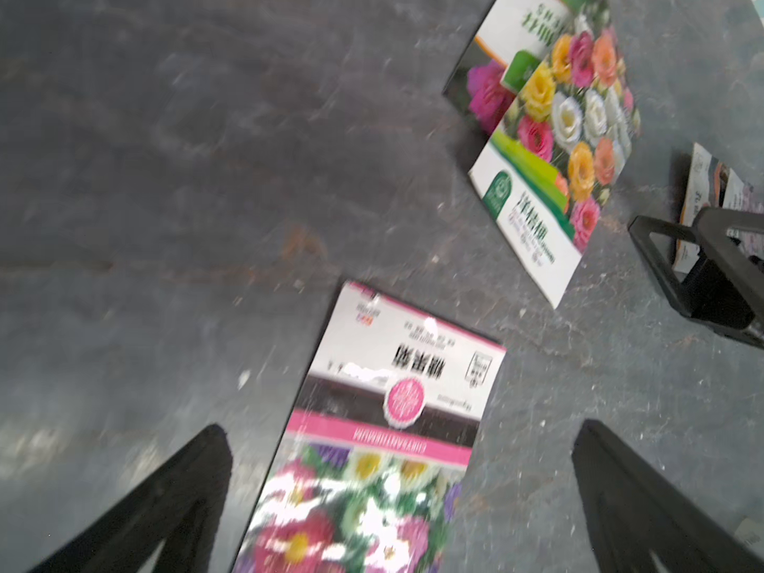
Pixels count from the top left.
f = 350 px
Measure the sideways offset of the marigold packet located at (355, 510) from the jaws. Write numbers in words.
left: two centimetres
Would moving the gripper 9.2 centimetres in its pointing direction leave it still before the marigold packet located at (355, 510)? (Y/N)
N
